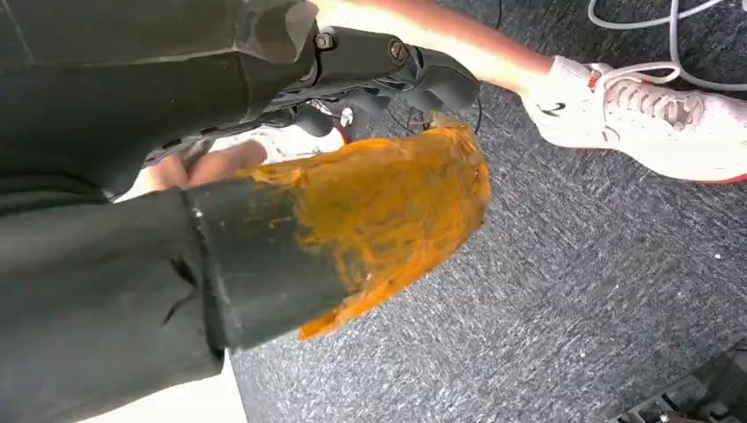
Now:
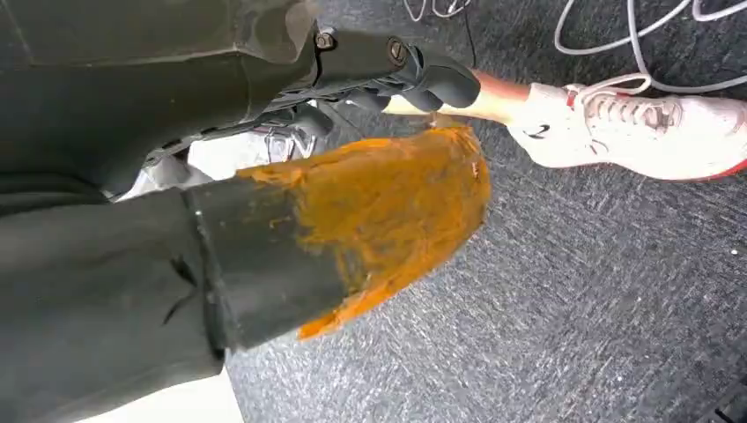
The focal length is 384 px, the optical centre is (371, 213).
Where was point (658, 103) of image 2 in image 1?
[681, 97]
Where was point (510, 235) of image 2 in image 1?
[505, 207]
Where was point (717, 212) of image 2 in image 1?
[711, 216]
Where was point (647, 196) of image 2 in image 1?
[647, 190]
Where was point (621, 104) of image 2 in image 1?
[643, 93]
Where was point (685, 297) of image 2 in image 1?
[660, 291]
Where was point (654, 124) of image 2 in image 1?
[672, 120]
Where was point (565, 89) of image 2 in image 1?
[588, 67]
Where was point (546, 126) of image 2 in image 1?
[562, 104]
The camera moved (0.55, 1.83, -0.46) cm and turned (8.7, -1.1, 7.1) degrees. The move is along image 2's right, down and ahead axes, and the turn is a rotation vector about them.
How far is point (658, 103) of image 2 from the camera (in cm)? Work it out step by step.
Match in image 1: (681, 97)
Lens distortion: small
With the camera's turn undone = (681, 97) rotated by (-8.7, 1.1, -7.1) degrees = (668, 121)
Parallax in y = 121 - 103 = 18 px
Pixels from centre = 121 - 213 = -92 px
Depth = (focal length * move down - pixels from centre * move ahead) / parallax = (384 * 1.83 - (-92) * (-0.46)) / 18 = (702.72 - 42.32) / 18 = 660.4 / 18 = 36.7 cm
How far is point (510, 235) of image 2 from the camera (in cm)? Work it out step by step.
Match in image 1: (505, 207)
Lens distortion: small
With the camera's turn undone = (505, 207) rotated by (-8.7, 1.1, -7.1) degrees = (516, 248)
Parallax in y = 248 - 235 = 13 px
Pixels from centre = 248 - 213 = 35 px
Depth = (focal length * move down - pixels from centre * move ahead) / parallax = (384 * 1.83 - 35 * (-0.46)) / 13 = (702.72 - (-16.1)) / 13 = 718.82 / 13 = 55.3 cm
